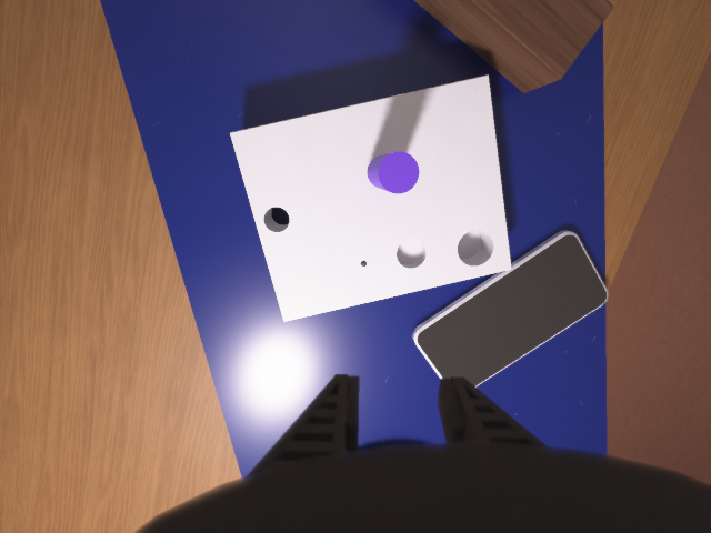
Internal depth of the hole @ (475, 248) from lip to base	2.1 centimetres
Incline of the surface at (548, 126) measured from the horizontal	0°
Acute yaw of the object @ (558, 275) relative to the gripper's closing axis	36°
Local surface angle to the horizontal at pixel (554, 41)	0°
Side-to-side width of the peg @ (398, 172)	2.0 centimetres
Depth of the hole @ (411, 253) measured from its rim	0.9 centimetres
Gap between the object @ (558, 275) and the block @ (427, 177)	1.2 centimetres
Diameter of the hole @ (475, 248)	2.4 centimetres
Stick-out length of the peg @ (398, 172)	5.4 centimetres
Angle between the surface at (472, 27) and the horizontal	90°
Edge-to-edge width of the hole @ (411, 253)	1.9 centimetres
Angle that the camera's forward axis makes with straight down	15°
